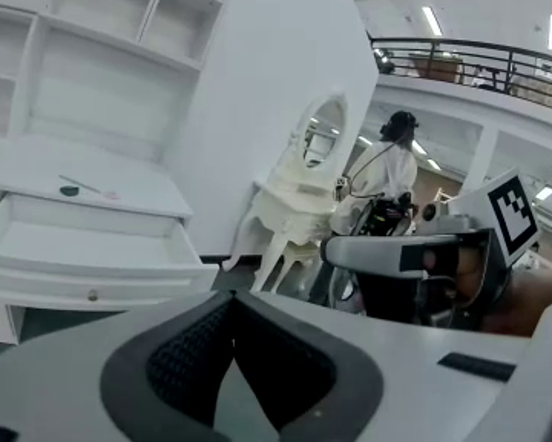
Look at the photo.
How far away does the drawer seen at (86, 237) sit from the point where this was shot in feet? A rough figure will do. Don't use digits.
Two feet.
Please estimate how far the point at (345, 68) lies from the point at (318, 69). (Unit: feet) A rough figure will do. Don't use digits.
One foot.
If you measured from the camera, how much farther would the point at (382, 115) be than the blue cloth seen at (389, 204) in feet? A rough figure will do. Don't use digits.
Can't see any blue cloth.
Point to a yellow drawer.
No yellow drawer in view.
